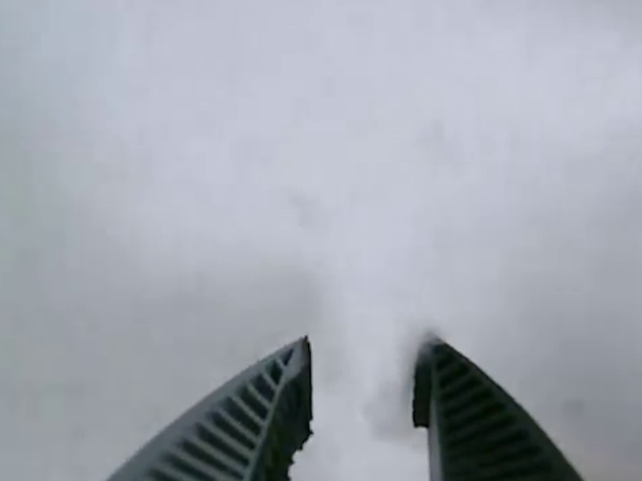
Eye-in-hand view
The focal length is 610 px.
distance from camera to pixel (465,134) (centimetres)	17.3
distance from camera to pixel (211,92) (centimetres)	18.4
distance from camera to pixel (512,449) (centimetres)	9.4
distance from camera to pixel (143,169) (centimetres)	18.1
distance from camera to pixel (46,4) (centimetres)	19.5
